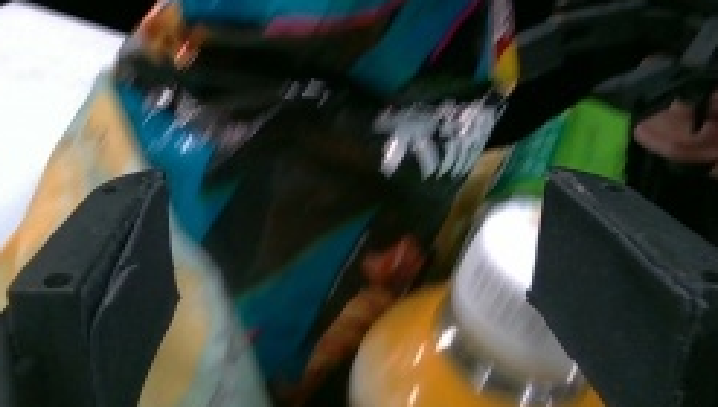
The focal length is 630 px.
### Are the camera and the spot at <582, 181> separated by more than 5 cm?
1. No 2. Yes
2. Yes

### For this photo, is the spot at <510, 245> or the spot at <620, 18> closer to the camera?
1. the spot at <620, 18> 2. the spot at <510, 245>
2. the spot at <510, 245>

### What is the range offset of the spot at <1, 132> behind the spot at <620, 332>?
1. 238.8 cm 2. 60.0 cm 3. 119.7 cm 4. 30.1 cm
4. 30.1 cm

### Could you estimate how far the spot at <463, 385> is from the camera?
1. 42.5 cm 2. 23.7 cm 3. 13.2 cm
3. 13.2 cm

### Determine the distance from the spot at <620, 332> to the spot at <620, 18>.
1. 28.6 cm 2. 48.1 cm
1. 28.6 cm

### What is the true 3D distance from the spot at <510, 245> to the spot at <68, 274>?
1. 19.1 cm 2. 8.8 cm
2. 8.8 cm

